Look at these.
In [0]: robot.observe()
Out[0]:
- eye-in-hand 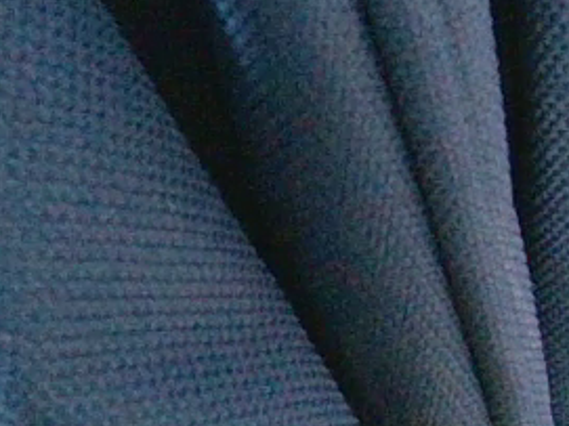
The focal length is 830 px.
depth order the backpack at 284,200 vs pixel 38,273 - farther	backpack at 284,200
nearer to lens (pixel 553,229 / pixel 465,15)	pixel 465,15
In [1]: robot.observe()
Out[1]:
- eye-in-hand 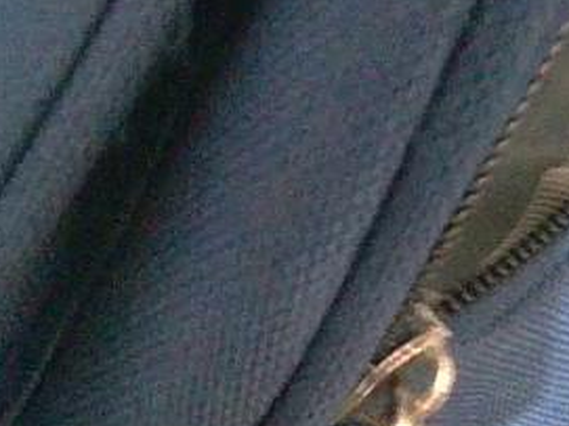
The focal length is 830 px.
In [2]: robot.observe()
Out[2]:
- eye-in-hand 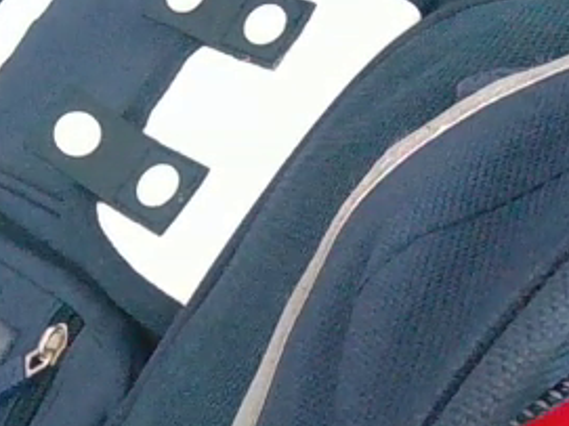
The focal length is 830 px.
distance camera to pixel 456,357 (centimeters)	7.5
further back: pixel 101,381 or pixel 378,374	pixel 101,381
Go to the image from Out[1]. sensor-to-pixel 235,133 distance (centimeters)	6.7
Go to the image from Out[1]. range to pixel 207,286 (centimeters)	6.8
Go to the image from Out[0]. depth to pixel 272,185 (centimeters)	7.3
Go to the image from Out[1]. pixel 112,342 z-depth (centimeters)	7.1
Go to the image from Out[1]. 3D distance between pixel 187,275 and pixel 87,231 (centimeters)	1.1
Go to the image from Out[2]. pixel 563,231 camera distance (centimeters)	7.9
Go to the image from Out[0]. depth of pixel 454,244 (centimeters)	8.2
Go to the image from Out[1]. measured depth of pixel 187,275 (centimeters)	6.8
